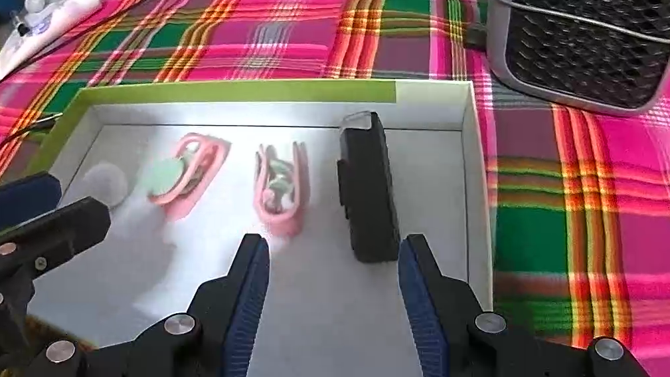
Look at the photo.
With the gripper opened to 0.01 m, will the black box fit between the fingers?
Answer:
No.
